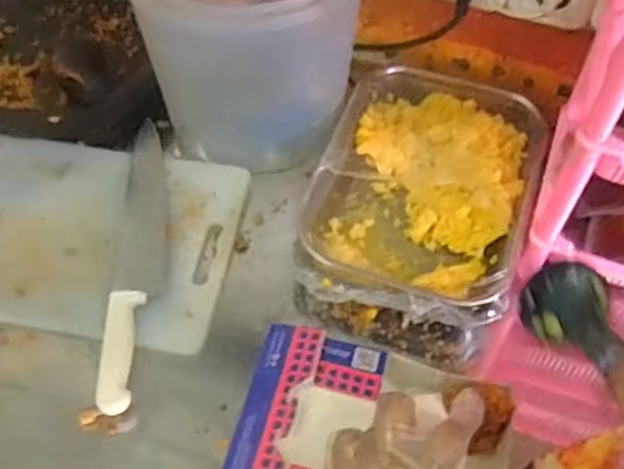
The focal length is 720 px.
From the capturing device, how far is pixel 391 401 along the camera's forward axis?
0.49 metres

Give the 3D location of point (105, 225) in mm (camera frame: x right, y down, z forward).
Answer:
(-220, -8, 768)

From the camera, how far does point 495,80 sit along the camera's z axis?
2.869ft

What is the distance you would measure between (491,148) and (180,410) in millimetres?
412

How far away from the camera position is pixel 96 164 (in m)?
0.82

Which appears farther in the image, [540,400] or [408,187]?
[540,400]

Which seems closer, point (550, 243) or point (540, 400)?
point (550, 243)

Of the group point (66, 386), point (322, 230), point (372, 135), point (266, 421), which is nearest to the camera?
point (266, 421)

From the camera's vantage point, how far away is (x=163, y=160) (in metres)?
0.81

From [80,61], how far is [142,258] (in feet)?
0.79

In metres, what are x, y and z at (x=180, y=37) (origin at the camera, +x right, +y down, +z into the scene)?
(-0.123, -0.183, 0.691)

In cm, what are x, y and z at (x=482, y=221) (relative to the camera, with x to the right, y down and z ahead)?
(17.4, -1.2, 74.4)

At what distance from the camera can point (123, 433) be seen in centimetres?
64.5

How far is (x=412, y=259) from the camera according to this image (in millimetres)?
752

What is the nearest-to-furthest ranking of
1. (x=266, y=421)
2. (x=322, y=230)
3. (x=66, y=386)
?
(x=266, y=421), (x=66, y=386), (x=322, y=230)

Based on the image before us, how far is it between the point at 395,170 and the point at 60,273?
1.221 feet

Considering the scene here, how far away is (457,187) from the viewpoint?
77.5 cm

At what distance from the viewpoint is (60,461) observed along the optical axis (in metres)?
0.64

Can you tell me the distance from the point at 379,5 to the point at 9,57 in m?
0.44

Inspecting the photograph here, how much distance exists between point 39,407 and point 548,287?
458 millimetres

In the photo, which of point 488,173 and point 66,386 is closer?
point 66,386

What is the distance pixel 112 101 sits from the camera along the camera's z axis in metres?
0.84

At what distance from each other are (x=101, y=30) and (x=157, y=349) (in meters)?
0.44
